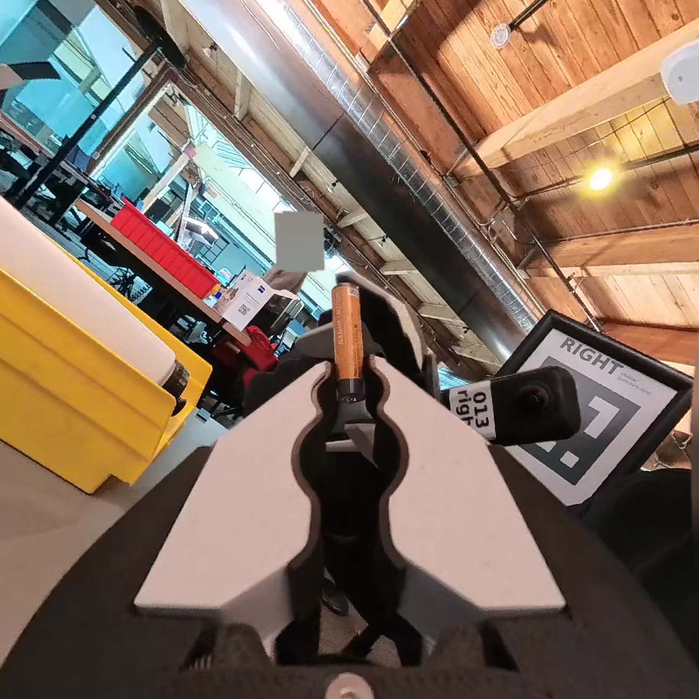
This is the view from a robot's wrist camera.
Q: Which of the surface at (385, 565) and the surface at (99, 261) is the camera farther from?
A: The surface at (99, 261).
Q: Tell me the distance from the viewpoint to the surface at (520, 301).
A: Roughly 442 centimeters.
Q: What is the distance between the surface at (520, 301) and the surface at (147, 57), measured point to point?
A: Roughly 370 centimeters.
Q: ok so the surface at (147, 57) and the surface at (369, 284), which one is further away from the camera in this shot
A: The surface at (147, 57).
Q: Estimate depth: the surface at (419, 116).
A: Roughly 427 centimeters.
Q: How far does the surface at (251, 62) lie from the point of view of this shot?
A: Roughly 403 centimeters.
Q: Tell me the distance between the surface at (385, 565) and the surface at (99, 261).
A: Roughly 532 centimeters.
Q: What's the length of the vector from the surface at (251, 62) to the surface at (369, 284)?
A: Roughly 460 centimeters.
